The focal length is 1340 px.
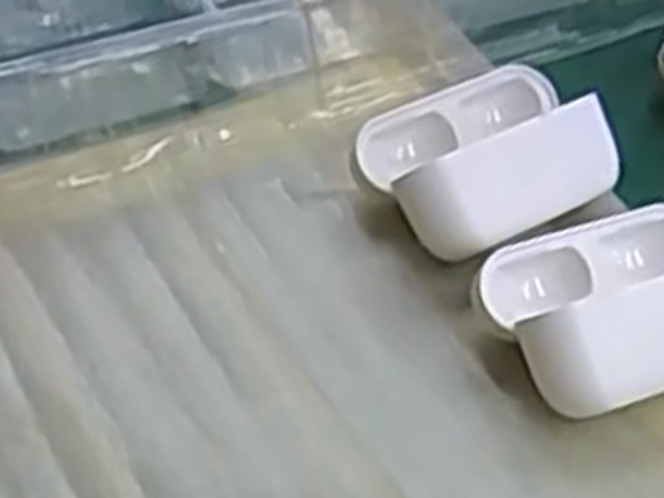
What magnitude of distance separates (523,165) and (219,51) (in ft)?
0.354

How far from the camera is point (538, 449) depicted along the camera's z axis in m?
0.316

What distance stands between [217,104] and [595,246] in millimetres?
125

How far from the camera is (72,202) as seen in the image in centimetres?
36.6

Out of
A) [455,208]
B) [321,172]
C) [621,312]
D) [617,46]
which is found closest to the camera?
[621,312]

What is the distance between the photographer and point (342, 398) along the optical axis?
12.91 inches

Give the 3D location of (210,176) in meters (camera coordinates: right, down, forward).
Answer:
(-0.034, -0.020, 0.380)

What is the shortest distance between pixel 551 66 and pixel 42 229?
0.562 ft

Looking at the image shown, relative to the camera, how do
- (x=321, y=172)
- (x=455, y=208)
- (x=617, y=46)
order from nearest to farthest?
(x=455, y=208), (x=321, y=172), (x=617, y=46)

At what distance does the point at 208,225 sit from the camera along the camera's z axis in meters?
0.369

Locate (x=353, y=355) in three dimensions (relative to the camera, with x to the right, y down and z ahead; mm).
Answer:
(5, 27, 337)

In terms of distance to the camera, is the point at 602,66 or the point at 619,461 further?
the point at 602,66

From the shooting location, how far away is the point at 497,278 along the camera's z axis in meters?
0.334

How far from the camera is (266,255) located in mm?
362

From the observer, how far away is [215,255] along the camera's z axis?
0.363 m

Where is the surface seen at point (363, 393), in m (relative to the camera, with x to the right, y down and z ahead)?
(0.008, 0.035, 0.328)

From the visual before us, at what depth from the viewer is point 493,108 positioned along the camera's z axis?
38.7cm

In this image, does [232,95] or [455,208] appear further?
[232,95]

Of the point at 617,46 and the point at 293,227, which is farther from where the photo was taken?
the point at 617,46

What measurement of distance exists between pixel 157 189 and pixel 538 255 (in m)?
0.108

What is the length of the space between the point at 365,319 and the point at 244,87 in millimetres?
97

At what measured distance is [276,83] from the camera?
0.410 metres

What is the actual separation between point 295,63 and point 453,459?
15.6 cm
